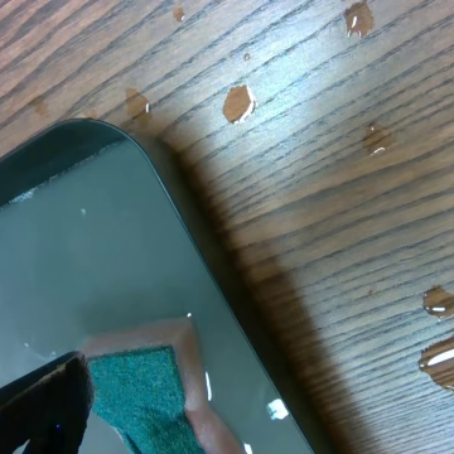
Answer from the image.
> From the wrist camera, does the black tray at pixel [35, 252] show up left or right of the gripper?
left
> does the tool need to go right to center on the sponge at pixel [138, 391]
no
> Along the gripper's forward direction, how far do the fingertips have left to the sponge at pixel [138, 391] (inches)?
2.6 inches
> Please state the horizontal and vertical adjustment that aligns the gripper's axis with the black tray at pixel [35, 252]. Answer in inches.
left: 4.7 inches; down: 0.8 inches
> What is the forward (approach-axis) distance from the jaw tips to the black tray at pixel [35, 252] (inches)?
3.8 inches
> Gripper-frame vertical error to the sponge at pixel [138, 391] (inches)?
down: 3.0 inches
